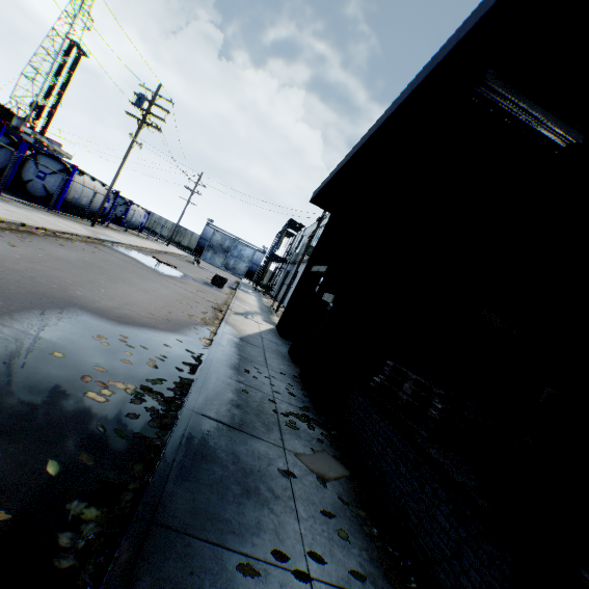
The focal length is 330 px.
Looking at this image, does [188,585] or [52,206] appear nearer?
[188,585]

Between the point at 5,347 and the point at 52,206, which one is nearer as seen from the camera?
the point at 5,347

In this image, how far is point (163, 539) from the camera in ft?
7.82

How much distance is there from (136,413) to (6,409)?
4.21 feet

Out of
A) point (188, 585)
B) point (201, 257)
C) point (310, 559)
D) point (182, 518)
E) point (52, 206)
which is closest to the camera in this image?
point (188, 585)

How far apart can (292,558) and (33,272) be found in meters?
7.95

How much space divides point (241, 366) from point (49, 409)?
13.7 ft

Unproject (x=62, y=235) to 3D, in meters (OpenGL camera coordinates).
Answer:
(-9.68, 2.47, -13.79)

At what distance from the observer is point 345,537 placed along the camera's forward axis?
336 cm

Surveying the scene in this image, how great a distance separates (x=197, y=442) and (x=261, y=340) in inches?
297

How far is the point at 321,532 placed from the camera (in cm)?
328

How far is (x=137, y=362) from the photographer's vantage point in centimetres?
552

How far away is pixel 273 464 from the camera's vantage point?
159 inches

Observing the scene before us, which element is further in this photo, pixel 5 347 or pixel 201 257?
pixel 201 257

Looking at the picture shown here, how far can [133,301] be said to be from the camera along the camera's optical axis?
29.8 ft

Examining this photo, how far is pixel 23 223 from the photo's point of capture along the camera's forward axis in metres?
11.4

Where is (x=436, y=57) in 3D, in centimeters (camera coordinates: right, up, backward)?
(197, 329, -462)

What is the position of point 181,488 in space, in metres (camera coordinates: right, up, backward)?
(-1.01, -1.72, -2.94)

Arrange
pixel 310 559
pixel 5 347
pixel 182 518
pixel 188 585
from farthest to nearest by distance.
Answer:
pixel 5 347, pixel 310 559, pixel 182 518, pixel 188 585

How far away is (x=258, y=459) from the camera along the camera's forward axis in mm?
3999

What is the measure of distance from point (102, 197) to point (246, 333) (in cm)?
1986

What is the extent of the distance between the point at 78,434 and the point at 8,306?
3303mm

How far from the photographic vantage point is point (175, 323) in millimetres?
8938
